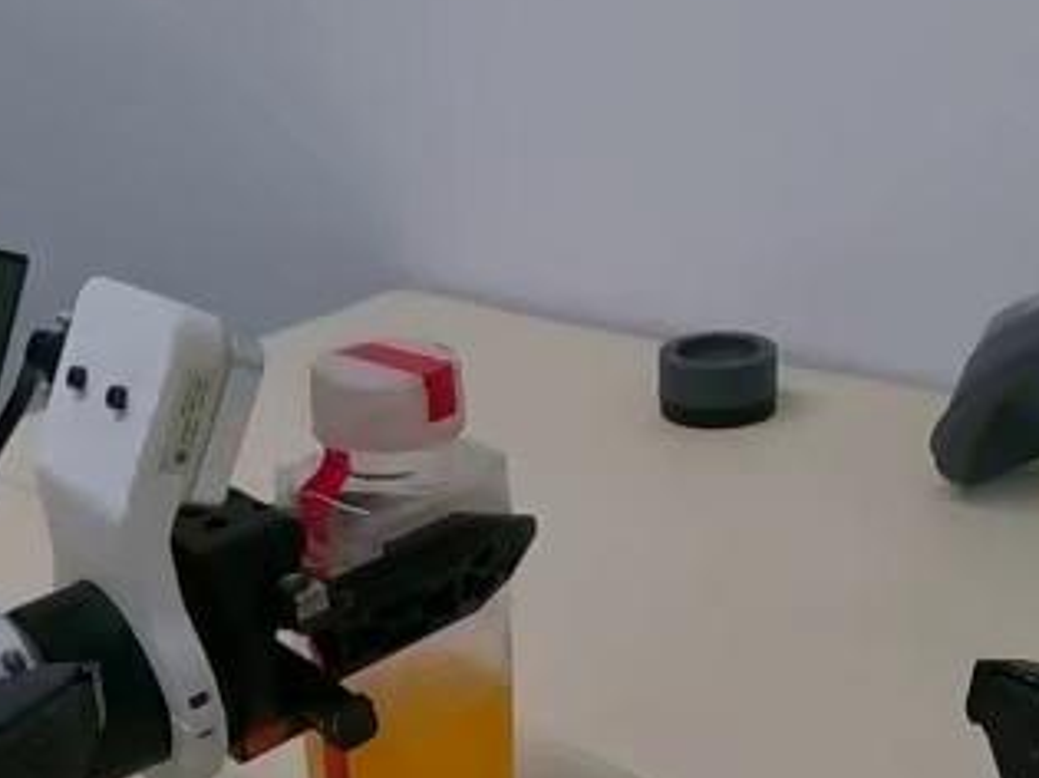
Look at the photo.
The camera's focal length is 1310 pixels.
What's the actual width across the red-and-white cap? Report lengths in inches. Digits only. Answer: 1.5
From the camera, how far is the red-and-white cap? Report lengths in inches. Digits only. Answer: 12.2
